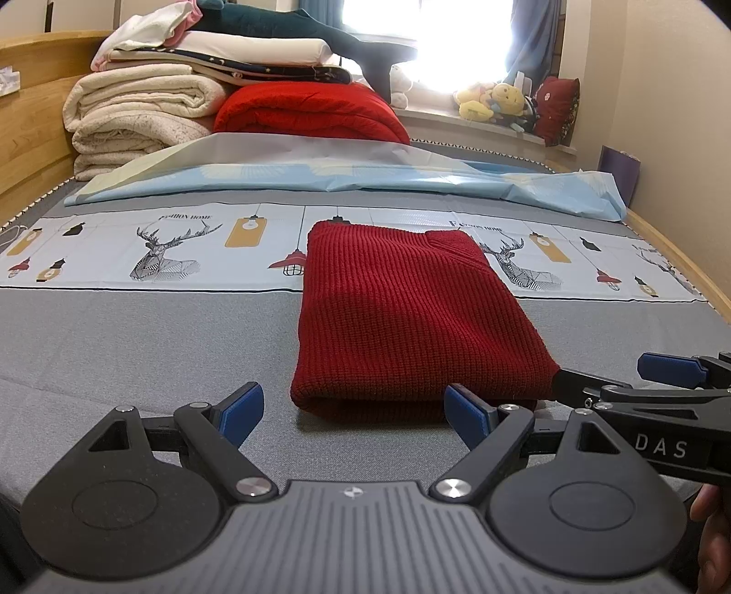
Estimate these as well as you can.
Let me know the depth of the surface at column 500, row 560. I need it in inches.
1.6

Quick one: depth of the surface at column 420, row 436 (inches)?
11.4

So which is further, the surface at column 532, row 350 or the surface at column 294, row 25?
surface at column 294, row 25

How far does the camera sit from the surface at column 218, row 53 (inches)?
30.2

